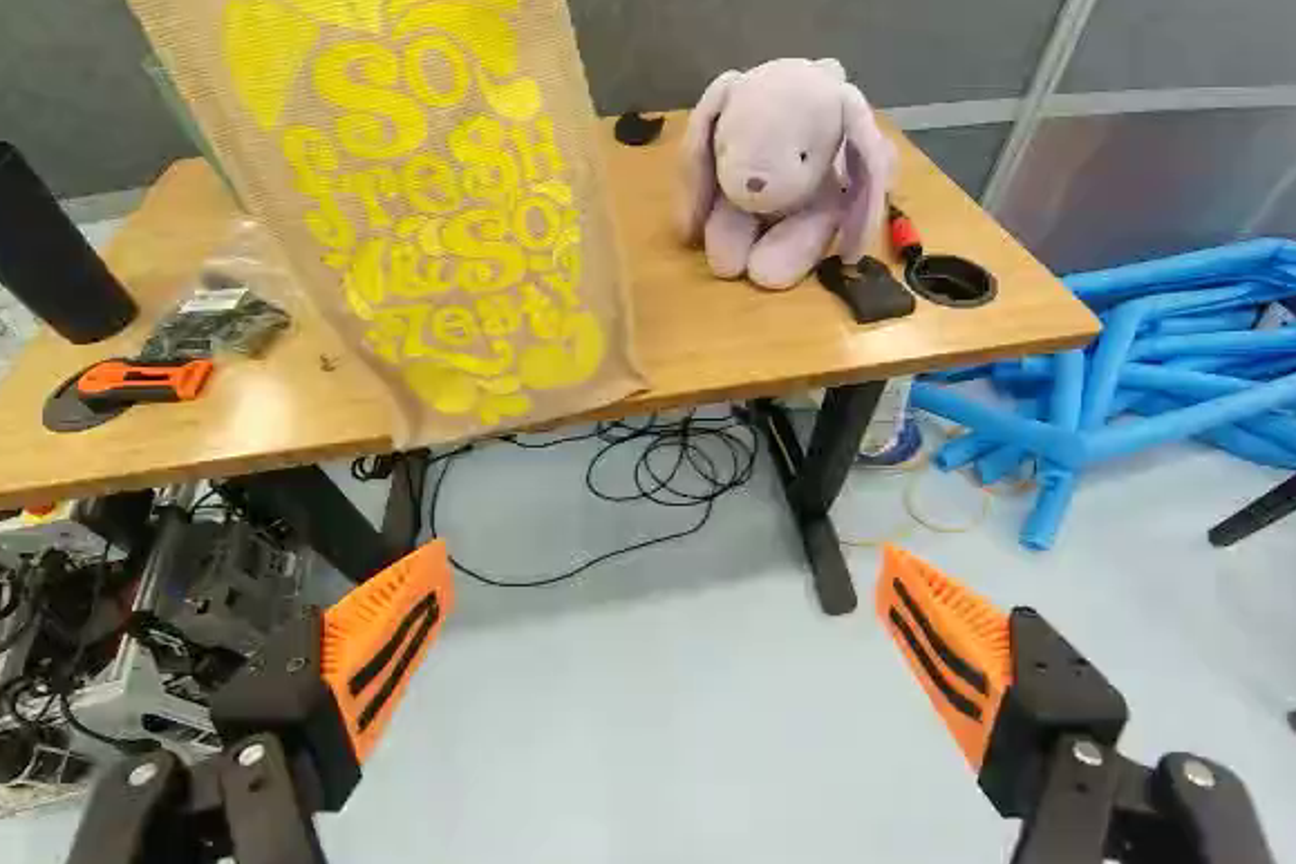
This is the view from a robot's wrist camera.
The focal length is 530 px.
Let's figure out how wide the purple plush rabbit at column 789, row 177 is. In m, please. about 0.188 meters
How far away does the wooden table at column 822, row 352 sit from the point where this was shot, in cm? about 49.7 centimeters
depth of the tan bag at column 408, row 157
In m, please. about 0.299 meters
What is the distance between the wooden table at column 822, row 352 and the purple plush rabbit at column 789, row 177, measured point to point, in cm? about 15.7 centimeters
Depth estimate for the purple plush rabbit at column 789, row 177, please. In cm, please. about 47.0 centimeters
